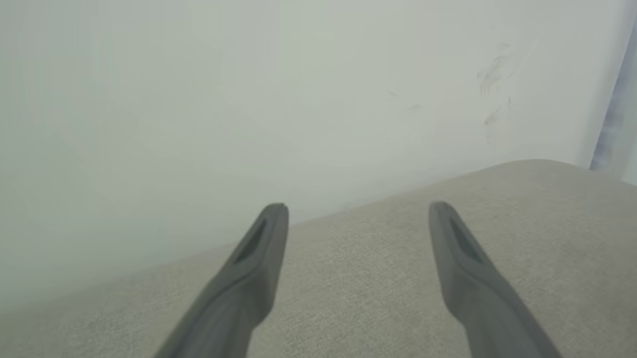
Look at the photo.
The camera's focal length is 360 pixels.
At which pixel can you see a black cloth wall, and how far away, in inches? Black cloth wall not found.
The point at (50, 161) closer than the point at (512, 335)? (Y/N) N.
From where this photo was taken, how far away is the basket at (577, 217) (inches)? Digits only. Not in view.
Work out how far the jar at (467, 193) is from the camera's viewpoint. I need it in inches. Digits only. Not in view.
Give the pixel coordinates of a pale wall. (200, 70)
